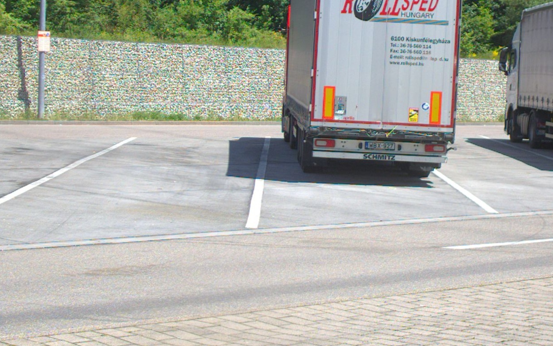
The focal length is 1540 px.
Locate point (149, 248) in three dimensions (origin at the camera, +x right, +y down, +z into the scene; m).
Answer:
(-1.35, 0.79, 16.38)

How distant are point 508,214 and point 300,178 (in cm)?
601

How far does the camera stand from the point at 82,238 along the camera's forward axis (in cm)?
1732

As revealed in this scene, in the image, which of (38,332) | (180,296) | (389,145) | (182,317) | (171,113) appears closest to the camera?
(38,332)

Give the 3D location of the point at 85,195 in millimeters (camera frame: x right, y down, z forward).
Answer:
(-2791, 324, 22586)

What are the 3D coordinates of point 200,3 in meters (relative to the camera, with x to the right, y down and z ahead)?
(-2.81, -6.20, 56.67)

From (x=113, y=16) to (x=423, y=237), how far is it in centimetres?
3685

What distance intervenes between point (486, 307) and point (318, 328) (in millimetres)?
1560

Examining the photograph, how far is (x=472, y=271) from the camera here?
13921mm

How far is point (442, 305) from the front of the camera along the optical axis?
417 inches

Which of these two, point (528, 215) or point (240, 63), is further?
point (240, 63)

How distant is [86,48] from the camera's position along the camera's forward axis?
49.9m

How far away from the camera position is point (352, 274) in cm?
1371

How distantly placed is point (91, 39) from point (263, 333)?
41.6 metres

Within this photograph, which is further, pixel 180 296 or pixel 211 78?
pixel 211 78

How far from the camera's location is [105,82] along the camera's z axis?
50237mm

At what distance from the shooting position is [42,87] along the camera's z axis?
48.5 meters

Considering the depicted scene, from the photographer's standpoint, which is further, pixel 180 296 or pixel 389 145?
pixel 389 145

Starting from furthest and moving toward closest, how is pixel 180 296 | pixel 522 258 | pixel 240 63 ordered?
pixel 240 63 > pixel 522 258 > pixel 180 296

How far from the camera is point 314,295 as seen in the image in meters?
12.1

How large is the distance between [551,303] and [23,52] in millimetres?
38826

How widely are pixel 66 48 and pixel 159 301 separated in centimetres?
3842

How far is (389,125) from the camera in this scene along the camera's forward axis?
88.0 feet
